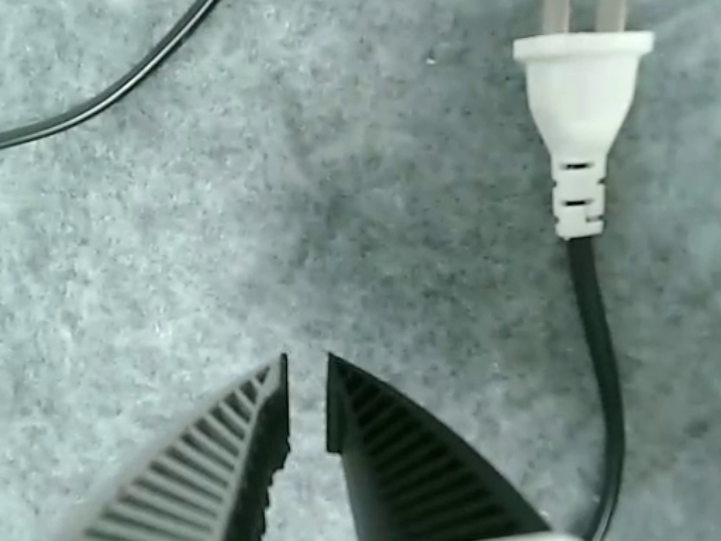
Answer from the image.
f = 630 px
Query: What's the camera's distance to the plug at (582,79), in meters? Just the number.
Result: 0.117
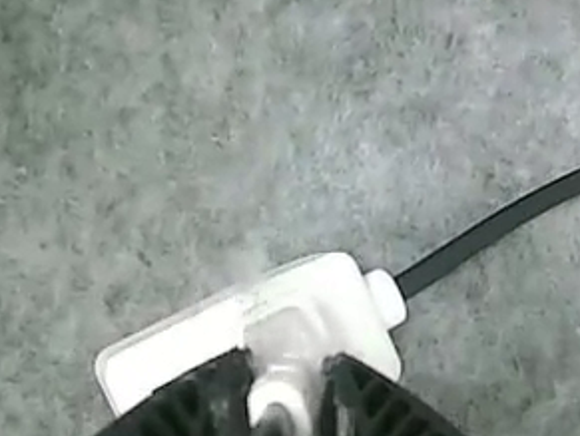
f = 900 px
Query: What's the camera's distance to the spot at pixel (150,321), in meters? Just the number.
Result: 0.170
